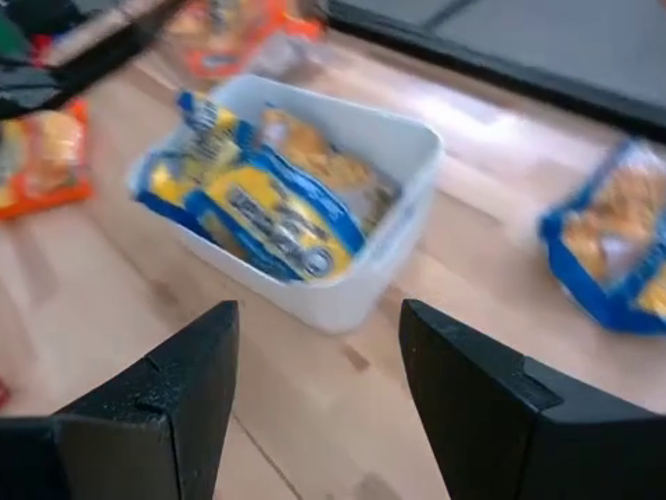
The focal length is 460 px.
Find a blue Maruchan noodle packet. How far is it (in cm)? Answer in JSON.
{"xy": [269, 214], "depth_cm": 30.3}
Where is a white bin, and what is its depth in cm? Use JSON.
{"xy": [375, 134], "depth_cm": 32.3}
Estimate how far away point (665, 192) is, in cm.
27.6
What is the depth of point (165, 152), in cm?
33.3
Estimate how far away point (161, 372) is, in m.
0.069
